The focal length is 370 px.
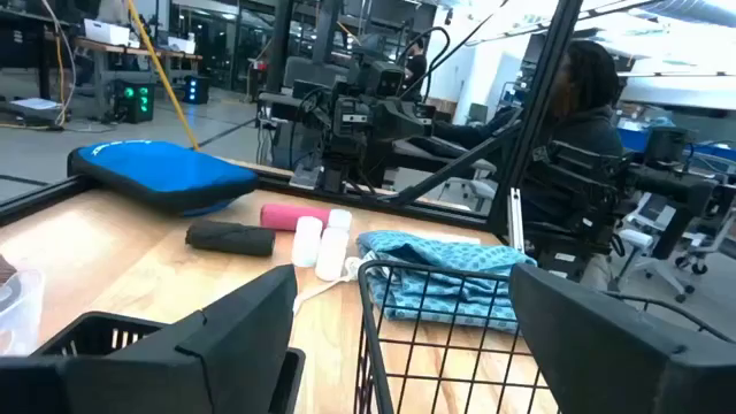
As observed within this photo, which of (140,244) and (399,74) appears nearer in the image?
(140,244)

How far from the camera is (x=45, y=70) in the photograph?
3.602 metres

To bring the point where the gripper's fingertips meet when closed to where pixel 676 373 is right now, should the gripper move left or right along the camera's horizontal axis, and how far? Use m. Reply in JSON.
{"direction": "right", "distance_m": 0.036}

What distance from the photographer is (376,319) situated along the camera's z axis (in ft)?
1.332

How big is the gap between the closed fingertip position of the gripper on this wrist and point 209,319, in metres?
0.057

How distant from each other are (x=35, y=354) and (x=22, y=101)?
4650mm

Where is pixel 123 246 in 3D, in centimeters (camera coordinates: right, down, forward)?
(-29.3, 4.3, 43.7)

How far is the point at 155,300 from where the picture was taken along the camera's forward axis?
14.23 inches

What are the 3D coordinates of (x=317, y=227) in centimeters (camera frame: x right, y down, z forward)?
(-6.9, 2.2, 48.5)

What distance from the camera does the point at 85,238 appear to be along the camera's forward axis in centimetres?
43.5

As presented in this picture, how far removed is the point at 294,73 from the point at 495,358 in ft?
3.467

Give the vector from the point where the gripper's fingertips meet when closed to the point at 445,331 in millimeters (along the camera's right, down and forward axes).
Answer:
(73, 116, 306)

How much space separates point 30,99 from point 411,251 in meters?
4.731

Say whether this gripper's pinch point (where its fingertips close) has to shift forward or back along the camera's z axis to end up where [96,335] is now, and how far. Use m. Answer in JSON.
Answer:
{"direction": "forward", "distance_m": 0.140}

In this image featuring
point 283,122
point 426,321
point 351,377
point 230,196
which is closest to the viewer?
point 351,377

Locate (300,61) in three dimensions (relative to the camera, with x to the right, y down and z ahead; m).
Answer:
(-0.221, -0.469, 1.169)

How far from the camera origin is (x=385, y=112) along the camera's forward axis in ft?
1.821

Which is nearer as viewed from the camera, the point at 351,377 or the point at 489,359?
the point at 351,377

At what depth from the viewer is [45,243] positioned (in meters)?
0.410

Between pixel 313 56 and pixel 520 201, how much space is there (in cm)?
81.5

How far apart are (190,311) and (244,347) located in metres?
0.332

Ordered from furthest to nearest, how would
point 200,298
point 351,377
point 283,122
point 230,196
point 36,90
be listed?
point 36,90, point 283,122, point 230,196, point 200,298, point 351,377

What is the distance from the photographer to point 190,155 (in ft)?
2.041

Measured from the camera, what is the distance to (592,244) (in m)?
0.810

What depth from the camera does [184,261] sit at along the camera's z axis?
1.428 ft

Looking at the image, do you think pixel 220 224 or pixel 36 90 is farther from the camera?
pixel 36 90

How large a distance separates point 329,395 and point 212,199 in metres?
0.350
